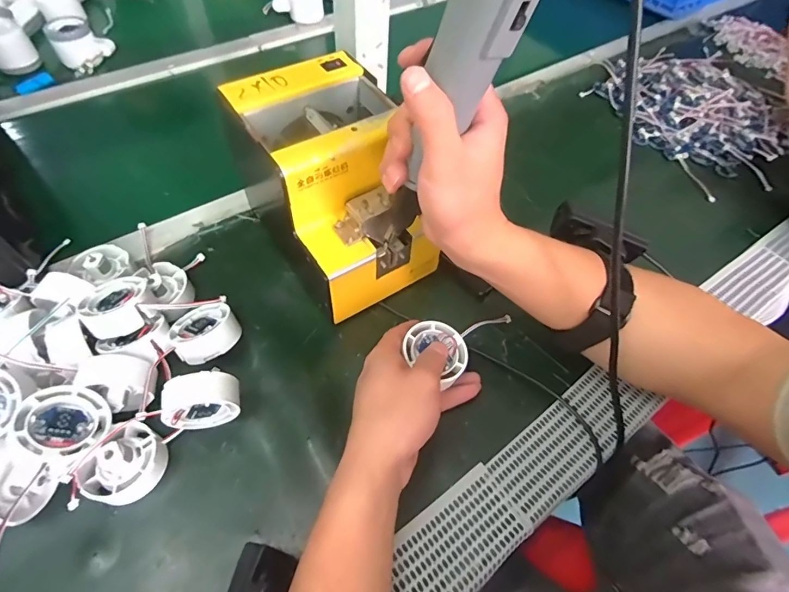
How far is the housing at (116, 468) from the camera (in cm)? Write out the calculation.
Opposite edges: (83, 497), (160, 437)
True span: about 7.2 cm
Apparent span = sqrt((160 - 83)^2 + (497 - 437)^2) = 98 px
Focal length: about 430 px
Depth = focal length * true span / apparent span = 430 * 7.2 / 98 = 31.6 cm
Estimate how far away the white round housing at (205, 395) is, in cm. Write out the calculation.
Opposite edges: (160, 399), (240, 399)
True span: about 6.2 cm
Apparent span = 240 - 160 = 80 px
Depth = focal length * true span / apparent span = 430 * 6.2 / 80 = 33.3 cm
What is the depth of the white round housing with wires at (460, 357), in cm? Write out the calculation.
Opposite edges: (508, 315), (440, 389)
True span: about 8.8 cm
Apparent span = sqrt((508 - 440)^2 + (389 - 315)^2) = 100 px
Depth = focal length * true span / apparent span = 430 * 8.8 / 100 = 37.8 cm
